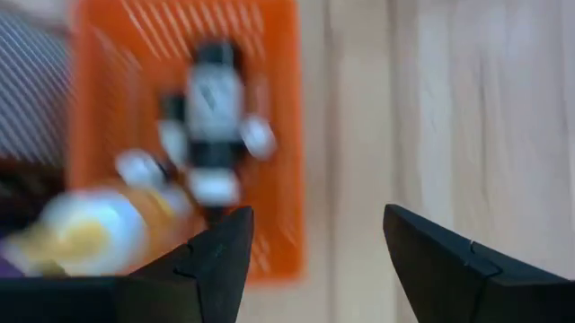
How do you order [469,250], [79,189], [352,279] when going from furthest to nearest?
[352,279], [79,189], [469,250]

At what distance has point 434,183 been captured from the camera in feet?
0.692

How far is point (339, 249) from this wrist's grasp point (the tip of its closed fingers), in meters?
0.105

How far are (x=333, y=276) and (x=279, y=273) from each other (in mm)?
70

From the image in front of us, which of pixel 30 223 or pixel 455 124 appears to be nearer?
pixel 30 223

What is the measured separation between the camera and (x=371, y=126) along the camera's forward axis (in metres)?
0.211

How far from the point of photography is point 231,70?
6.77 inches

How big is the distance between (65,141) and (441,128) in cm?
24.4

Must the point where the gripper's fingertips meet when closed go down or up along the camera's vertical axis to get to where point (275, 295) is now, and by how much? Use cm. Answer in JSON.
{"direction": "down", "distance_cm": 7.0}

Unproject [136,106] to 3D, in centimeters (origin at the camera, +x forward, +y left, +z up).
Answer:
(18.4, 9.8, 3.7)

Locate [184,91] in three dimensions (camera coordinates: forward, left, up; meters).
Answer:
(0.186, 0.067, 0.047)

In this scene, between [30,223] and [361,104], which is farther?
[361,104]

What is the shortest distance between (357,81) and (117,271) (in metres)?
0.185

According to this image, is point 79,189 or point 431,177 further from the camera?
point 431,177

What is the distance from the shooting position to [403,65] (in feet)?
0.707

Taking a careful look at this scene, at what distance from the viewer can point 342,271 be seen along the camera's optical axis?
202 mm

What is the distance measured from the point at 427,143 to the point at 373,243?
0.083 m

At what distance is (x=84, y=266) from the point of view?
0.095m

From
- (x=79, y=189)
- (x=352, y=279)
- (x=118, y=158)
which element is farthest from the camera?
(x=352, y=279)

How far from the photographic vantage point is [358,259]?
0.203 m

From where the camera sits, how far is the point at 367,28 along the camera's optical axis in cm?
21.6

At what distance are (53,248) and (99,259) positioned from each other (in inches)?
0.53

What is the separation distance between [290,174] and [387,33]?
13.9 centimetres

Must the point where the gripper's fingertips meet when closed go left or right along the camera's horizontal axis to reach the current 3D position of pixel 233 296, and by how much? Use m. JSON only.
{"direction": "left", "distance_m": 0.026}

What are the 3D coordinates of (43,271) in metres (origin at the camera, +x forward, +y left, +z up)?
(0.090, 0.077, -0.033)

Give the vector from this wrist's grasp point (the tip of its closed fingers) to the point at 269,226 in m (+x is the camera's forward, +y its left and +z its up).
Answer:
(0.086, 0.024, -0.023)

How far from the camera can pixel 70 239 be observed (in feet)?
0.309
